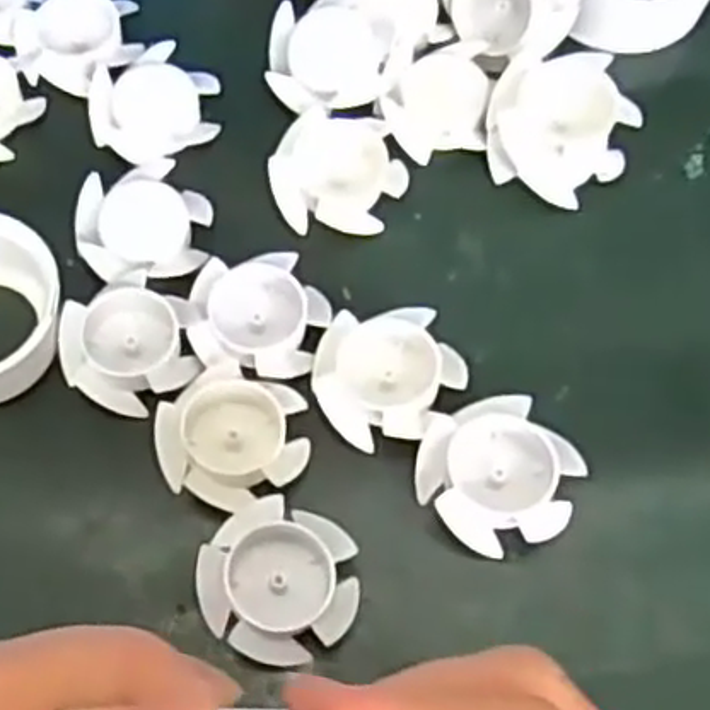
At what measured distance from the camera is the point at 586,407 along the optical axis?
1.019 ft

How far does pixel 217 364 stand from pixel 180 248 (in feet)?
0.131

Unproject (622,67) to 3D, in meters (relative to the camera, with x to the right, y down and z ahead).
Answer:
(0.084, -0.092, 0.363)

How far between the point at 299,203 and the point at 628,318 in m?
0.102

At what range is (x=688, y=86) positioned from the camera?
14.24 inches

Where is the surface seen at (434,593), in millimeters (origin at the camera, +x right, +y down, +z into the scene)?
(20, 63, 285)

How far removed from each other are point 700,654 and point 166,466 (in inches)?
5.70

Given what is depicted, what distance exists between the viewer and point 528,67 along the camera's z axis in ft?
1.077

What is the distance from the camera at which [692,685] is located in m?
0.281

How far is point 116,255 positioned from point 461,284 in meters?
0.103

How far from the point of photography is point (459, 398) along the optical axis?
30.4 cm

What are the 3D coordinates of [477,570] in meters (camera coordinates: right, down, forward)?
(0.031, 0.057, 0.289)

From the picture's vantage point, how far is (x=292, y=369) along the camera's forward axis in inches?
11.91

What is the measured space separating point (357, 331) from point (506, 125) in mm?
79

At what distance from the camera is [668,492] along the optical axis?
30.1 centimetres

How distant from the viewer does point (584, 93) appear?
1.077ft

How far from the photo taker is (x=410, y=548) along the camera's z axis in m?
0.291
